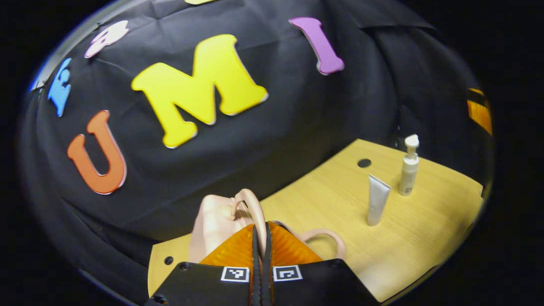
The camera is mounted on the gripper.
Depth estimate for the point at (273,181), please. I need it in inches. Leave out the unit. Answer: 21.3
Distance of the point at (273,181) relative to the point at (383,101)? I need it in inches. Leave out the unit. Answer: 26.9
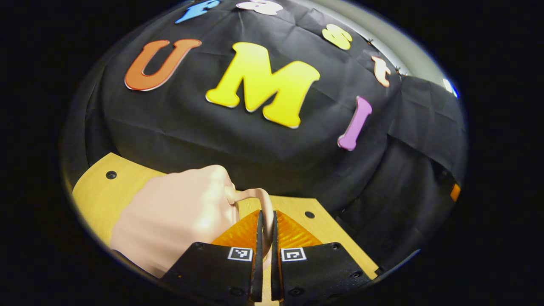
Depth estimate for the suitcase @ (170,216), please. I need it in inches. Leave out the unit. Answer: 3.4
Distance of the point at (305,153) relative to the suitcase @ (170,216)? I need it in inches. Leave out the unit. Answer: 18.5
